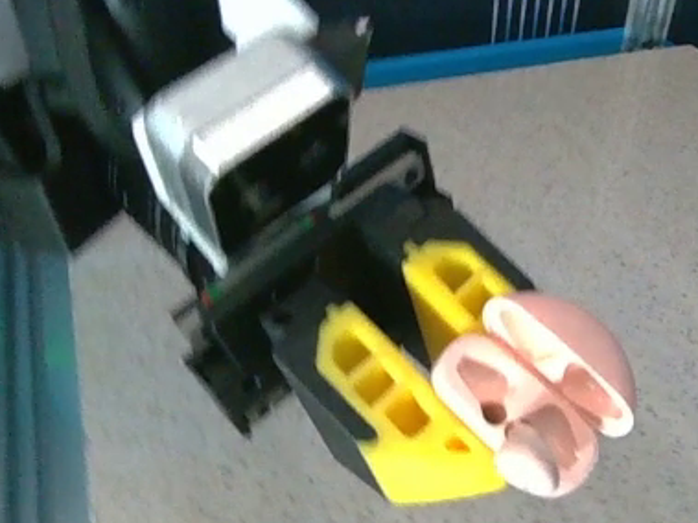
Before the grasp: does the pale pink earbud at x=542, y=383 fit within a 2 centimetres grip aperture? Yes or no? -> no
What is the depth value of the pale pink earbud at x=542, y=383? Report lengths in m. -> 0.186 metres
